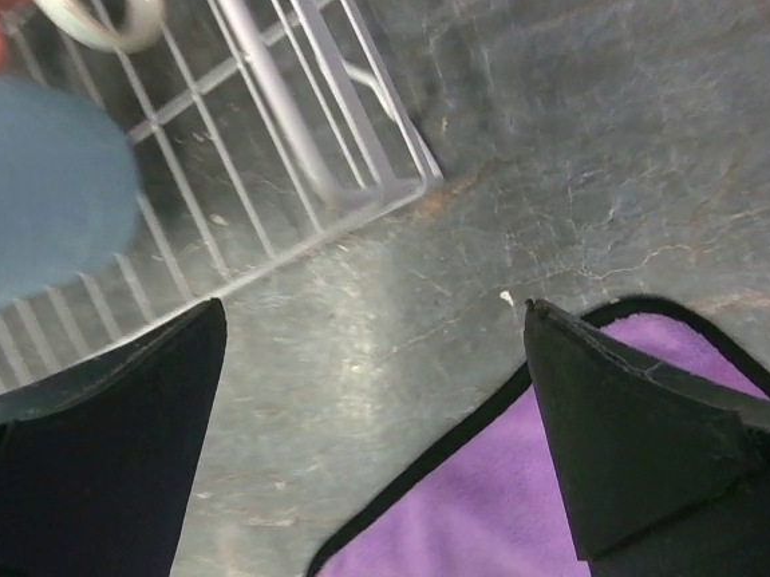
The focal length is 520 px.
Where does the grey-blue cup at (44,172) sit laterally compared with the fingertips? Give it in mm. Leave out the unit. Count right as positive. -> -127
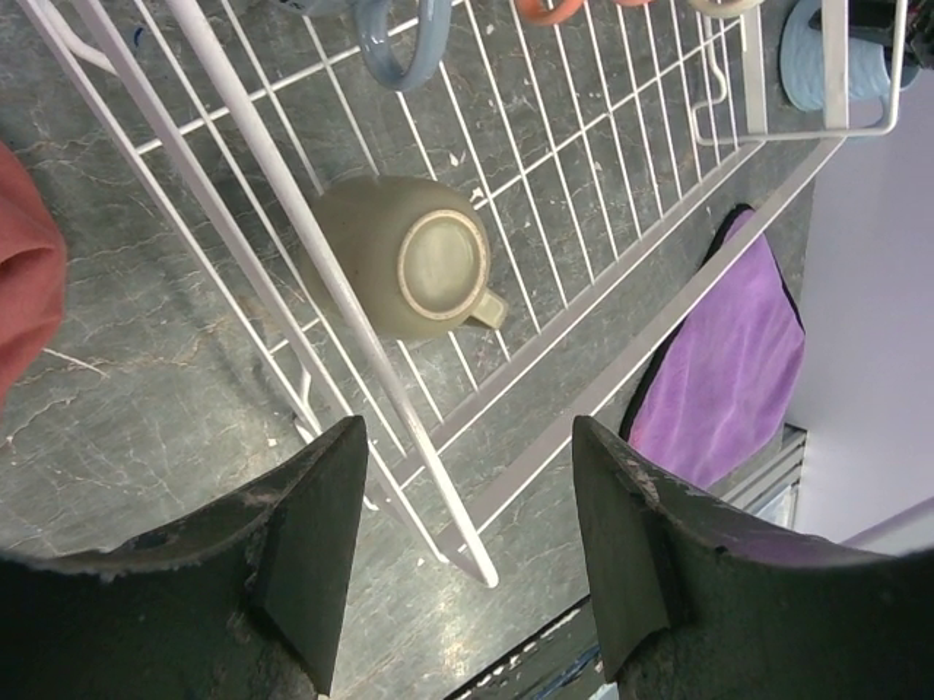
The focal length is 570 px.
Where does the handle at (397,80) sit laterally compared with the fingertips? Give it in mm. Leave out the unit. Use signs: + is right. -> -25
